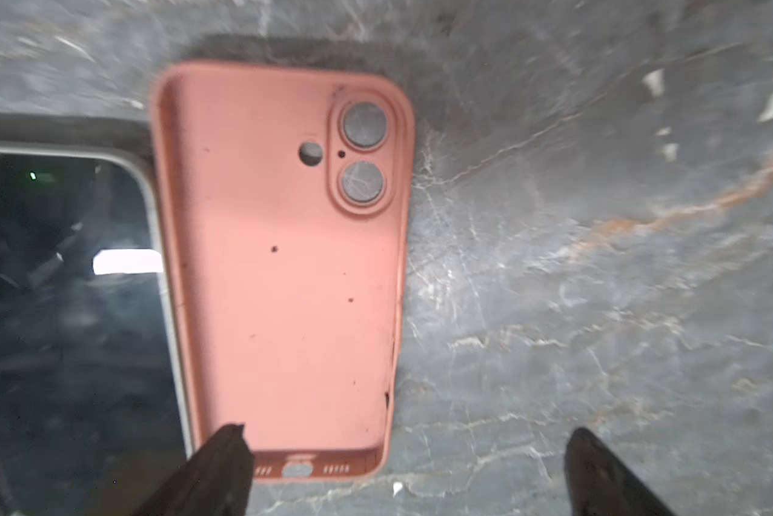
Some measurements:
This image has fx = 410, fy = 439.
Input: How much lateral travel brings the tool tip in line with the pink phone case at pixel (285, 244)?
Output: Close to 45 millimeters left.
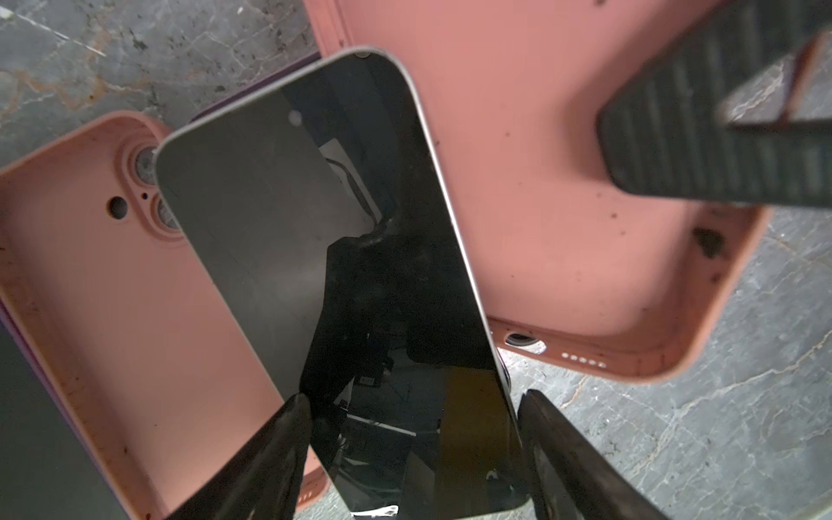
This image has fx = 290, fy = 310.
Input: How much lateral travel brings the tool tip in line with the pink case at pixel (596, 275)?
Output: Close to 39 millimeters right.
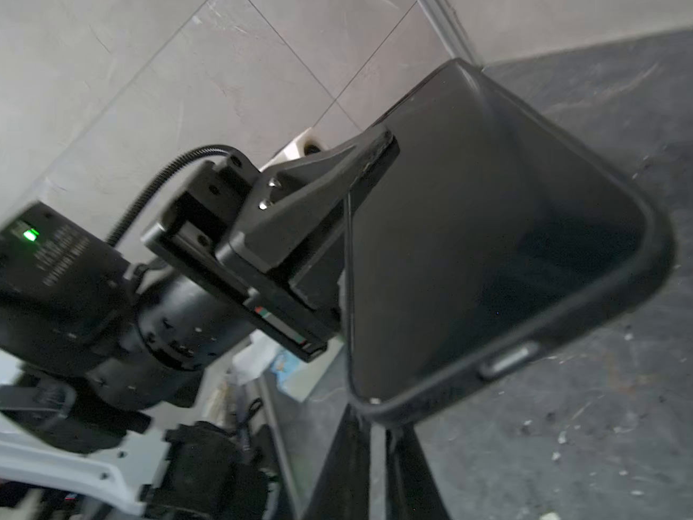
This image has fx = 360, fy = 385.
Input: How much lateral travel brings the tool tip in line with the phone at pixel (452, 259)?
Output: Close to 17 millimeters right.
